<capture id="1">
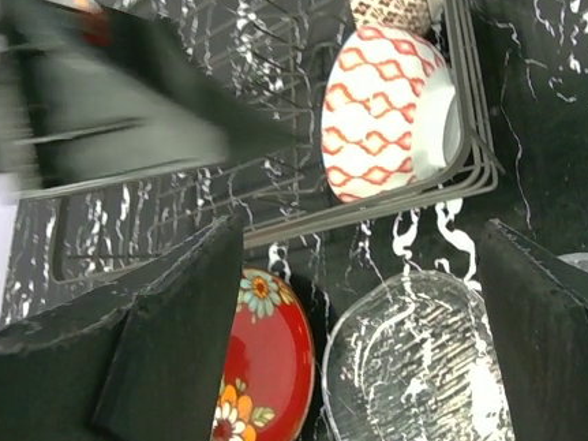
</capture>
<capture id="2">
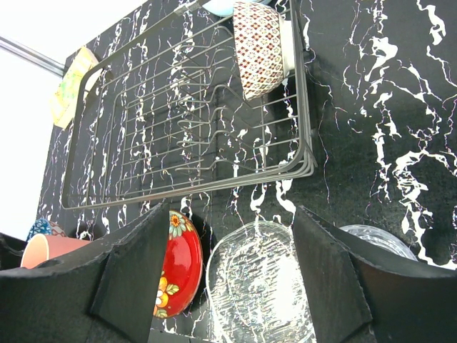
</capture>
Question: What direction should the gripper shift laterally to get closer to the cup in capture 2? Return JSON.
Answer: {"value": "left"}

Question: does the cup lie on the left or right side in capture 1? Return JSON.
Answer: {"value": "right"}

